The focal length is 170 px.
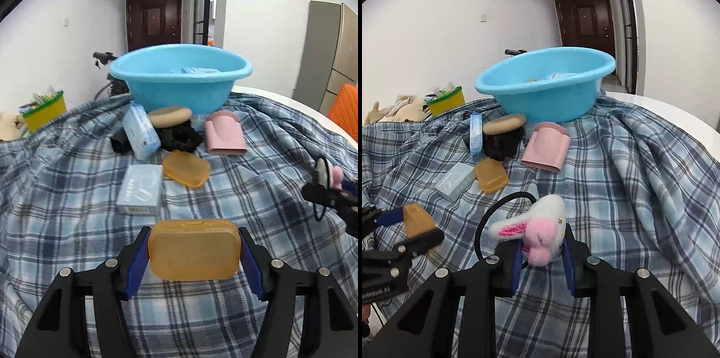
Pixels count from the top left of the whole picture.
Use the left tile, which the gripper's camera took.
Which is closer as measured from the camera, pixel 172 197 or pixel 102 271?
pixel 102 271

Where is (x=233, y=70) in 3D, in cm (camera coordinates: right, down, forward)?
(12.0, -25.8, 32.4)

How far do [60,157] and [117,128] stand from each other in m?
0.12

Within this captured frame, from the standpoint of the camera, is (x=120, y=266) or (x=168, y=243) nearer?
(x=120, y=266)

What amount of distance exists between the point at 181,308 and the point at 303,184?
0.748 feet

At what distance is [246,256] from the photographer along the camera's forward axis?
8.3cm

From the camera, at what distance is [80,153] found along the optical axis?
0.24 m

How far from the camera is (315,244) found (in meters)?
0.14

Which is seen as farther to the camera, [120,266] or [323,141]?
[323,141]

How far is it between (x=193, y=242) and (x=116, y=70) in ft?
1.00

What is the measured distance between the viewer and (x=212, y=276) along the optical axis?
0.309 feet

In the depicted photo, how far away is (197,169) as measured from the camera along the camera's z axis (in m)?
0.21

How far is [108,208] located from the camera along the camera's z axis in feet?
0.63

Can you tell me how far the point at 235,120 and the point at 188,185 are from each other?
0.442 feet

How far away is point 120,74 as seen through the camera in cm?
23.6

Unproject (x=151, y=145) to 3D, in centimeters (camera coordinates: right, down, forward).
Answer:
(-3.7, -4.4, 22.1)

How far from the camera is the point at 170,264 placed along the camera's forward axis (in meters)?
0.10
